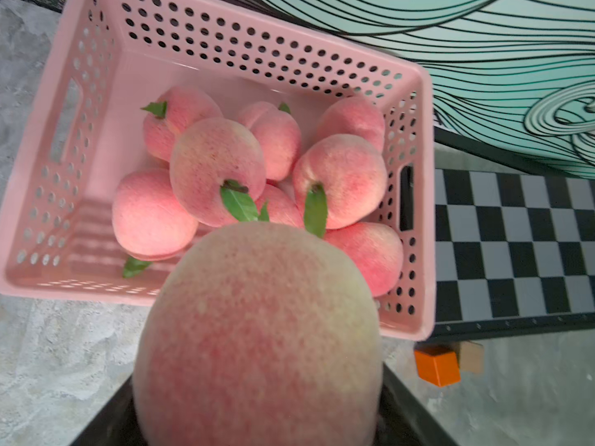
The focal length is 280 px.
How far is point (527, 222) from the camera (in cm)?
33.7
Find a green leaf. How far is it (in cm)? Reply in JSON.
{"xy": [314, 217], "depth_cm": 23.0}
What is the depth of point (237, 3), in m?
0.30
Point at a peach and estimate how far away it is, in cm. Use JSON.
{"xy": [257, 373], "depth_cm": 5.7}
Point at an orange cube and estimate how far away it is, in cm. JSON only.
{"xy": [438, 362], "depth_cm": 29.6}
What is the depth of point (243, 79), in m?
0.33
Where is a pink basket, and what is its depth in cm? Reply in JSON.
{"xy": [145, 36], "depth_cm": 29.1}
